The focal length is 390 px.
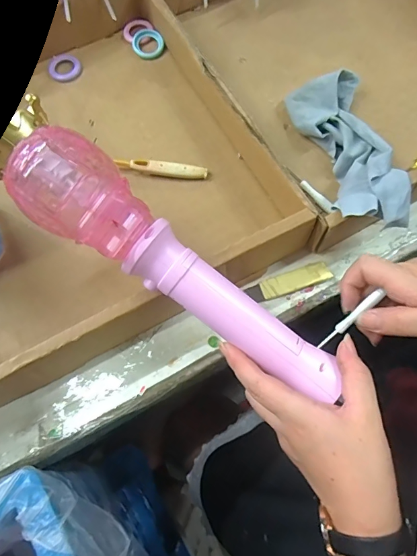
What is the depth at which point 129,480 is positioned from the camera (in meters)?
0.582

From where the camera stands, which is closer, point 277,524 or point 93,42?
point 277,524

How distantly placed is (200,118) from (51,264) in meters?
0.226

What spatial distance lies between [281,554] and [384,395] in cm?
20.1

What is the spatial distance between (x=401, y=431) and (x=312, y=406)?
13.3 centimetres

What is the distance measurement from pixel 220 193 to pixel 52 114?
22.1 centimetres

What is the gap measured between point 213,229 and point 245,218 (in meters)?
0.034

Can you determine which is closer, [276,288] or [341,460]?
[341,460]

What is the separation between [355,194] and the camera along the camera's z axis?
1.106ft

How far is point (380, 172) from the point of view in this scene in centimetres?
34.7

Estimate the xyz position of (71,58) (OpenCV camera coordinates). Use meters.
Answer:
(-0.165, -0.264, 0.471)

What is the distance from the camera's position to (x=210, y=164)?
0.417 metres

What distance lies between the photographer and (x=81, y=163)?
259mm

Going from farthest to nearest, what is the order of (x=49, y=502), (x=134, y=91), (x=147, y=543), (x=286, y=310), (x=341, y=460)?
(x=147, y=543) → (x=134, y=91) → (x=286, y=310) → (x=49, y=502) → (x=341, y=460)

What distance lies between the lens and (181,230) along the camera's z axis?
1.297 ft

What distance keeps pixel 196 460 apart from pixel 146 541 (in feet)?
0.381

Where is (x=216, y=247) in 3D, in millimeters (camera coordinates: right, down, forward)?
(8, -30, 382)

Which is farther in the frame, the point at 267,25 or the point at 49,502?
the point at 267,25

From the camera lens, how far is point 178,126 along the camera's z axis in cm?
43.8

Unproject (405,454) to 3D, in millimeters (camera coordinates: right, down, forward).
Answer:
(164, 147, 326)

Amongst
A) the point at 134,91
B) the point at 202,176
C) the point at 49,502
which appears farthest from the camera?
the point at 134,91

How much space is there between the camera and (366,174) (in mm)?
350

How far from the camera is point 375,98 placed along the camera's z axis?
0.438m
